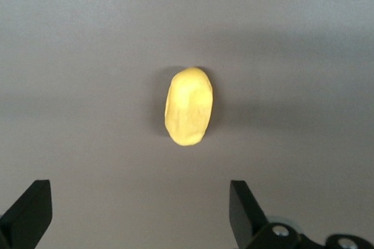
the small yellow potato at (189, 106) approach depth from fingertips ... 16.3 centimetres.
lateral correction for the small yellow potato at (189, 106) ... 4.1 centimetres to the right.
